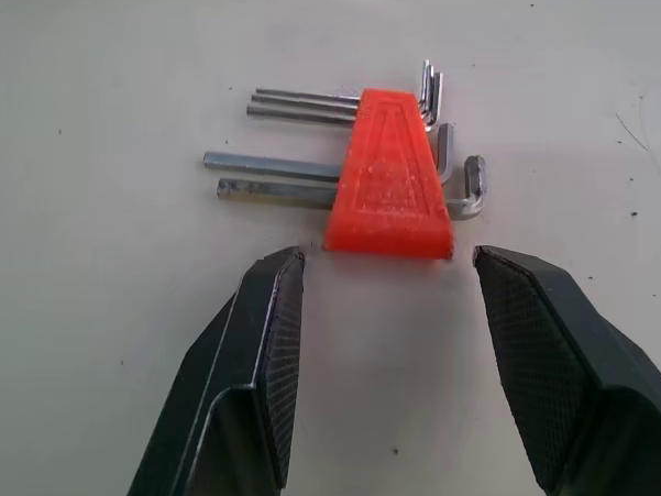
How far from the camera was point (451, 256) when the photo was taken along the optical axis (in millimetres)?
112

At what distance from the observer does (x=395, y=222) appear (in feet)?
0.318

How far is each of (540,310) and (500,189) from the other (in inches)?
2.30

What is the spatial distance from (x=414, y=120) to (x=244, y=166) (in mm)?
47

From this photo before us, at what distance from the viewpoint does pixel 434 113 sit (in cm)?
12.7

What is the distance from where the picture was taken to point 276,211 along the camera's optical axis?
4.58 inches

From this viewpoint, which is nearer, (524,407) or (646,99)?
(524,407)

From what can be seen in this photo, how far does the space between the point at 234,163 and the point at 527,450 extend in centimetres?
9.4

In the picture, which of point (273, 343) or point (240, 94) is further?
point (240, 94)

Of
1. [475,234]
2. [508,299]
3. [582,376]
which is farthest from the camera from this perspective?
[475,234]

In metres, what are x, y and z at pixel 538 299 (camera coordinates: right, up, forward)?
(0.034, -0.008, 0.071)

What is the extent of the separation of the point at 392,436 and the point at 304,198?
6.1 centimetres

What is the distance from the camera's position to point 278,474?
68 mm

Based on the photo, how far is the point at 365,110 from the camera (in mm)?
113

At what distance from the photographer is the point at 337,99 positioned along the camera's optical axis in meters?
0.128

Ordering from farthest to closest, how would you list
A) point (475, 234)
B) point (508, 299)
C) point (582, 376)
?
point (475, 234) → point (508, 299) → point (582, 376)

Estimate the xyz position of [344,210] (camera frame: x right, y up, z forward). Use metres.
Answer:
(0.003, 0.009, 0.098)

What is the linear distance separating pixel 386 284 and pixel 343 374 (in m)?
0.025

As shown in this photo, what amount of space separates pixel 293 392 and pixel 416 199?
0.166ft

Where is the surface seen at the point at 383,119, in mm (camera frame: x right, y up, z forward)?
(14, 34, 112)

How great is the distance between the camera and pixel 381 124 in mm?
111

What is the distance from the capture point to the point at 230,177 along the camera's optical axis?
0.387 ft
